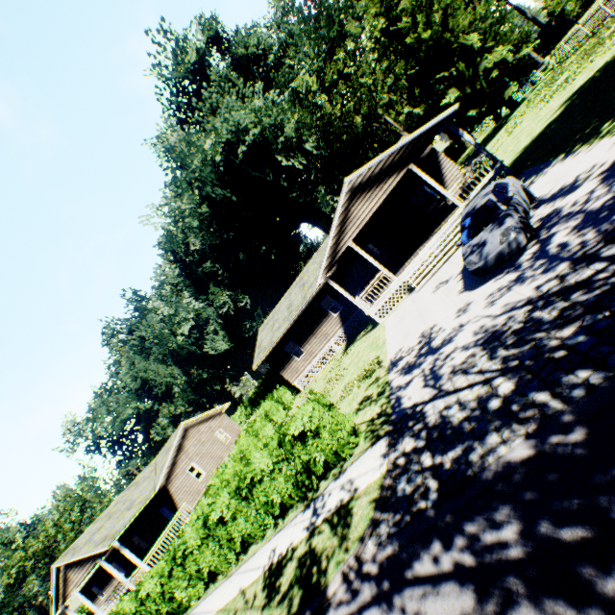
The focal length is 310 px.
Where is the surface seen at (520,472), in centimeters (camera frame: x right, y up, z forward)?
(302, -234, 437)

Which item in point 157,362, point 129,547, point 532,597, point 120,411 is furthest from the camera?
point 120,411

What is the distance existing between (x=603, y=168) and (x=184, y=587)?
66.2 feet

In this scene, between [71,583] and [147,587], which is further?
[71,583]

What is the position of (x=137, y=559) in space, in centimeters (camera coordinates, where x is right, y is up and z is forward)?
(-1119, -1665, 2030)

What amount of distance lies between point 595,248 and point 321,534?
894 cm

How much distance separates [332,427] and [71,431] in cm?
8997

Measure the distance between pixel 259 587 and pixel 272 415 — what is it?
14.9 metres

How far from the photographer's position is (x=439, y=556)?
455cm

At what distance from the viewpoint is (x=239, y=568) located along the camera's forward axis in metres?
10.7

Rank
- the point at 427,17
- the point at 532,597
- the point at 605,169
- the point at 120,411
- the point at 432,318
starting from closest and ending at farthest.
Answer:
the point at 532,597 < the point at 605,169 < the point at 432,318 < the point at 427,17 < the point at 120,411

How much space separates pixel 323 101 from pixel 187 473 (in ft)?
118

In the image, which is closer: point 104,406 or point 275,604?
point 275,604

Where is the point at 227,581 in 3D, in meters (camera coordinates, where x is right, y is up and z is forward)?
(-2.84, -9.70, 10.88)

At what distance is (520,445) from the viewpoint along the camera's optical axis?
4.66 meters

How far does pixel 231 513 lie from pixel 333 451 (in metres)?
4.53

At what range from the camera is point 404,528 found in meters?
5.53

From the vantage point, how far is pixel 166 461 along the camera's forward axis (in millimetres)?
25797

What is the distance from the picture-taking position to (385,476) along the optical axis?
22.9ft

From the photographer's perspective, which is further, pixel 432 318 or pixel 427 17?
pixel 427 17

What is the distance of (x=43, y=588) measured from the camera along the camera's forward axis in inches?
2709

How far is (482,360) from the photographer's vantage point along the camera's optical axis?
22.9 feet

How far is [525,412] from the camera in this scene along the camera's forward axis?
498cm
